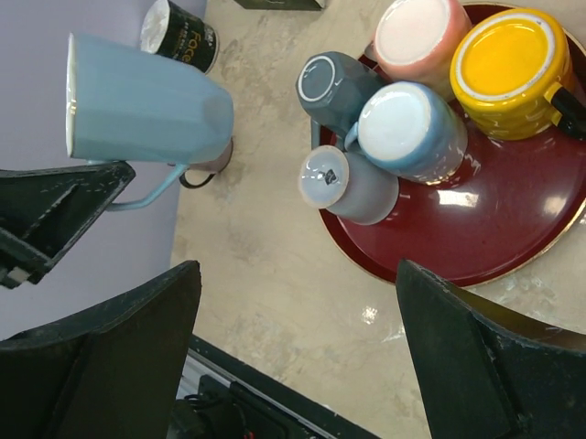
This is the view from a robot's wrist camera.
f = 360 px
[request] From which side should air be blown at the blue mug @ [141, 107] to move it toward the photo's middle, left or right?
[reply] left
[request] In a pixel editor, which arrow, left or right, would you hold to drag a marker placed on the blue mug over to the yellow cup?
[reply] right
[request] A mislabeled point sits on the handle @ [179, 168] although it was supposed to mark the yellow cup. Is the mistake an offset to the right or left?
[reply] left
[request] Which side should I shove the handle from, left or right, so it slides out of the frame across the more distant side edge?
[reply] left
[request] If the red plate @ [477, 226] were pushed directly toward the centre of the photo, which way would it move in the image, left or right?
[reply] left
